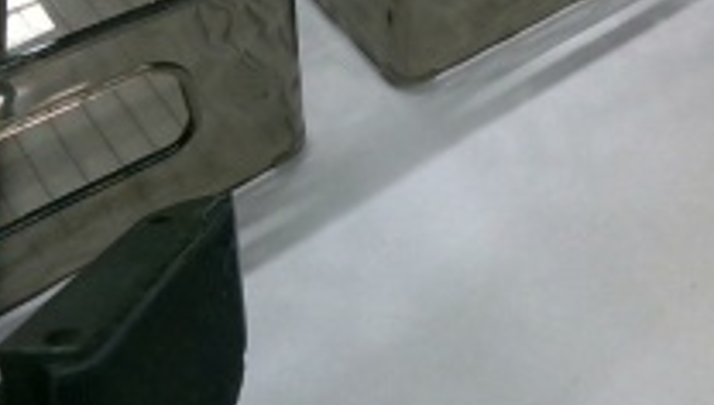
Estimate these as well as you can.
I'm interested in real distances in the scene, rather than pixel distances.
Query: Distance, pixel [114, 29] to pixel [571, 399]?
Result: Around 13.7 cm
Query: which one is more distant pixel [303, 176] or pixel [279, 365]
Result: Pixel [303, 176]
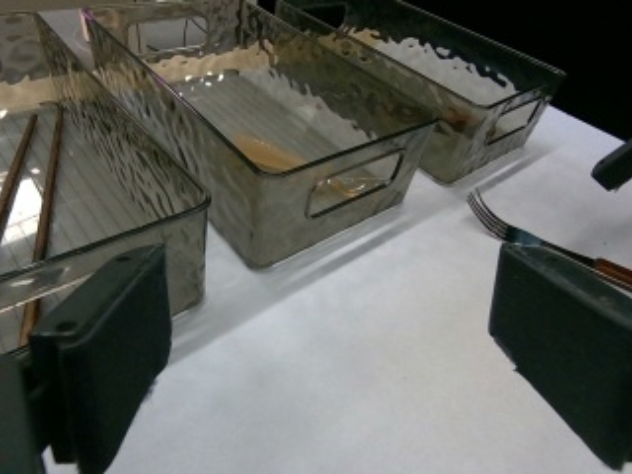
Query: Distance, pixel [552, 283] to pixel [518, 81]?
Result: Around 43.1 cm
Query: which one is more distant pixel [85, 236] or pixel [508, 234]
Result: Pixel [508, 234]
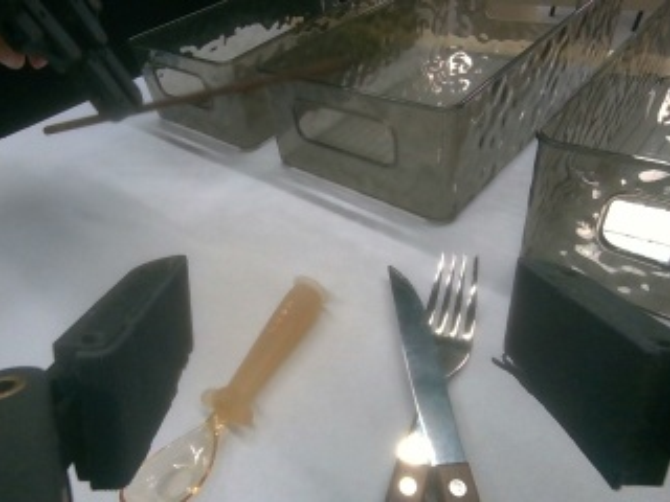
Query: Distance, pixel [363, 404] to pixel [88, 264]?
Result: Around 21.1 cm
Query: which one is more distant pixel [426, 463] or pixel [363, 404]
Result: Pixel [363, 404]
